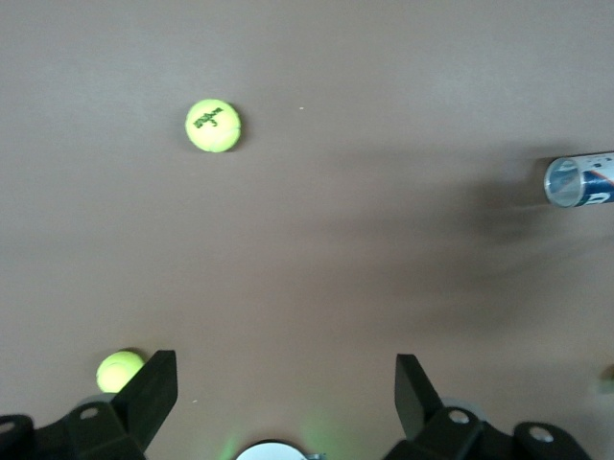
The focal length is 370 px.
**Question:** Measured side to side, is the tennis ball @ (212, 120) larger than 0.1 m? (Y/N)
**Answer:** N

